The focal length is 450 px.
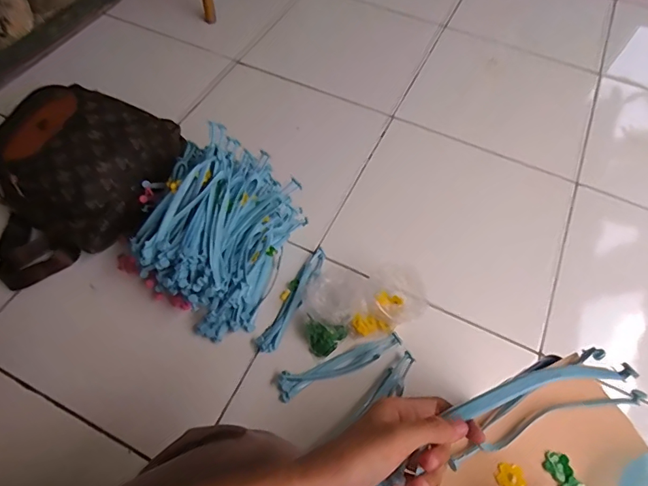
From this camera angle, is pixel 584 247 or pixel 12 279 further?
pixel 584 247

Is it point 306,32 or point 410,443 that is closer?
point 410,443

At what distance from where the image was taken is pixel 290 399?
2.138 ft

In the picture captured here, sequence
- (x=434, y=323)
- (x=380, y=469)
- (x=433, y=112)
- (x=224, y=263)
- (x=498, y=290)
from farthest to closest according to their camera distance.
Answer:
1. (x=433, y=112)
2. (x=498, y=290)
3. (x=434, y=323)
4. (x=224, y=263)
5. (x=380, y=469)

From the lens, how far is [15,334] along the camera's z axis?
0.681m

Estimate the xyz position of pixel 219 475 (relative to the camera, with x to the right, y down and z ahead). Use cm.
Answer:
(-7.4, 16.4, 31.4)

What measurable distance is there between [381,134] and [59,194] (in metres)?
0.608

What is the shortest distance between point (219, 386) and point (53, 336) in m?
0.287

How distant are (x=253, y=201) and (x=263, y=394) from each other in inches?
11.29

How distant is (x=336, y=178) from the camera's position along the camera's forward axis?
858 millimetres

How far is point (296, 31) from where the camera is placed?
1.100m

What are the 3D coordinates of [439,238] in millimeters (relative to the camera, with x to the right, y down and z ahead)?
(229, -9, 903)

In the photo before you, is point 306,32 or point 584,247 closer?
point 584,247

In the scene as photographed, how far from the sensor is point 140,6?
1.108 metres

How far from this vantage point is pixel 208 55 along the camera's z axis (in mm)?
1007

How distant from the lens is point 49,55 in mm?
977

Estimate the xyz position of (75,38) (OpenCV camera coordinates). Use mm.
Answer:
(-566, -466, 999)

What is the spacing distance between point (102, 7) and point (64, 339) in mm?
802

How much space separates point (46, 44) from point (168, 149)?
0.485m

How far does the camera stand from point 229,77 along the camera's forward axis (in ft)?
3.293

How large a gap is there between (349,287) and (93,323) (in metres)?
0.414

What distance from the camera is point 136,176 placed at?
69.2cm

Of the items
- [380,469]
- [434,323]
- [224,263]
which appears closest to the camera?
[380,469]
